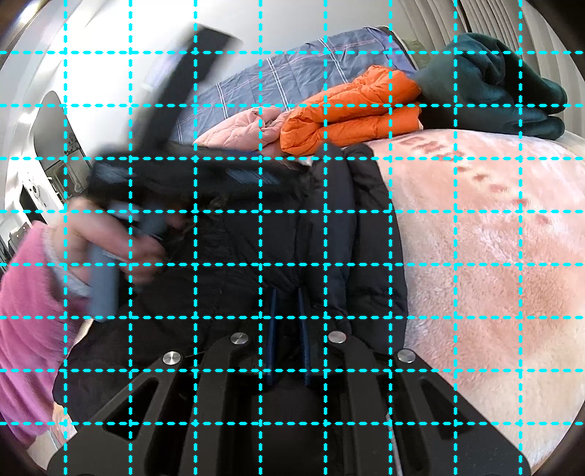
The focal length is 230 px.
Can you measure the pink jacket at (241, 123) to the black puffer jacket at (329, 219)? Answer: It comes to 30.6 cm.
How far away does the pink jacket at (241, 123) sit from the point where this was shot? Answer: Roughly 34.2 cm from the viewpoint.
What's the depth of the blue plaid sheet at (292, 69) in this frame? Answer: I'd estimate 85.6 cm.
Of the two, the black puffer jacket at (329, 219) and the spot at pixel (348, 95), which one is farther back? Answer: The spot at pixel (348, 95) is farther.
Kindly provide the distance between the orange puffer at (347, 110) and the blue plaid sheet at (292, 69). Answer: It's about 87.7 cm.
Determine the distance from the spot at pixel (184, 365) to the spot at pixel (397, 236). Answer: Approximately 12.3 cm.
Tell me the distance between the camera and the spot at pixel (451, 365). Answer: Somewhere near 7.2 cm.
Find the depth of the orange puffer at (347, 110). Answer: Roughly 25.9 cm.
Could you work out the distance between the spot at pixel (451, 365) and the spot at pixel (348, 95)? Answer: Roughly 30.2 cm in a straight line.
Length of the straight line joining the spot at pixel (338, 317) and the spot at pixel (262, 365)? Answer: The distance is about 4.3 cm.
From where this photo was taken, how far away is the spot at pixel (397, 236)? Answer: The depth is 12.0 cm.
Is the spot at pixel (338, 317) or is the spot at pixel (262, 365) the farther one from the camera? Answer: Looks like the spot at pixel (338, 317).
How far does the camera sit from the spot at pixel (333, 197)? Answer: Depth: 12.9 cm.
